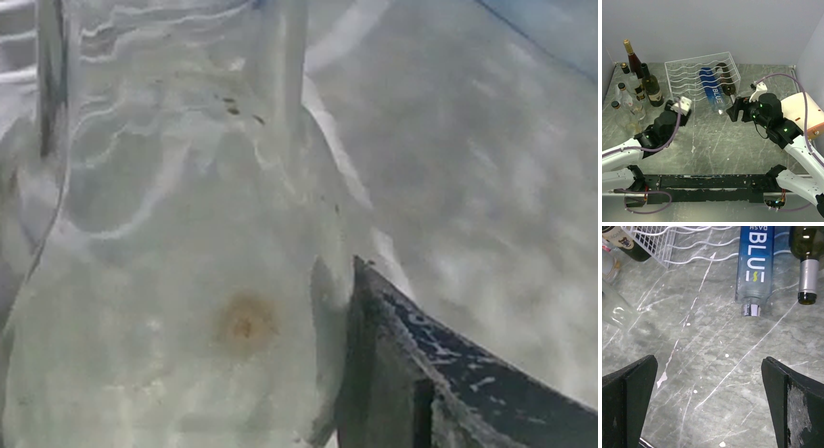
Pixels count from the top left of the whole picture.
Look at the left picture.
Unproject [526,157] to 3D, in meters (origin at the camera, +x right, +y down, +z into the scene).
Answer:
(0.093, -0.028, 0.356)

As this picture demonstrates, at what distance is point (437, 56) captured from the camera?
1.258 feet

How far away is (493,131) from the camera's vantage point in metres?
0.363

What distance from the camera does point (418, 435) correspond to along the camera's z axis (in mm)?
86

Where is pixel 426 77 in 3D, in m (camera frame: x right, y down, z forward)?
(0.057, -0.067, 0.381)

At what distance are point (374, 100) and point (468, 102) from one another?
0.135 feet

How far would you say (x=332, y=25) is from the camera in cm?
40.3

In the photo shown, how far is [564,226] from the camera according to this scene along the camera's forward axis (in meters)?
0.341

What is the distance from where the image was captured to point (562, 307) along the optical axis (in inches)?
12.97

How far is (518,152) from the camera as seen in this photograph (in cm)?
35.7

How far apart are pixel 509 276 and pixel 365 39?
13.3 centimetres

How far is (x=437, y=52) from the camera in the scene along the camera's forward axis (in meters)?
0.385
